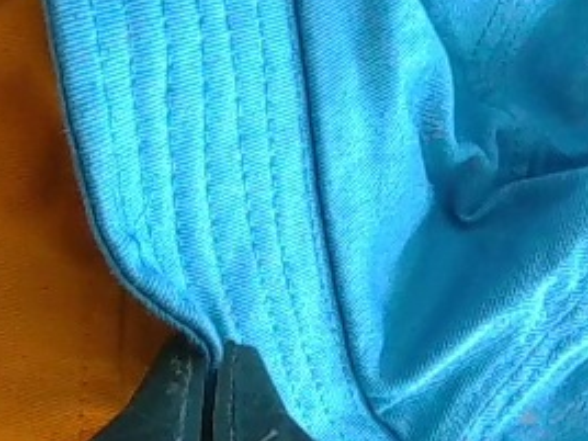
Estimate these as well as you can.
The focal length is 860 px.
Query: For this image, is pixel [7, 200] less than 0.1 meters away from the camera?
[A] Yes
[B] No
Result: B
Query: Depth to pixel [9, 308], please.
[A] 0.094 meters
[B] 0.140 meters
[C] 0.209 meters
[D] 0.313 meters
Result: B
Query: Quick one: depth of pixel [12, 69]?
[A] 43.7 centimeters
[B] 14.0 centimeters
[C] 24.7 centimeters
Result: B
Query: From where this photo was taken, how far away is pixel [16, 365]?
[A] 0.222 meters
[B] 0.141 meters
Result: B
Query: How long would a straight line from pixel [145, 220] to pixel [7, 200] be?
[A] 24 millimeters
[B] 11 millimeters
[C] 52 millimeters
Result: A
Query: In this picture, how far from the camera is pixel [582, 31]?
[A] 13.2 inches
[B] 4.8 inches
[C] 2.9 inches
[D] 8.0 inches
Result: D
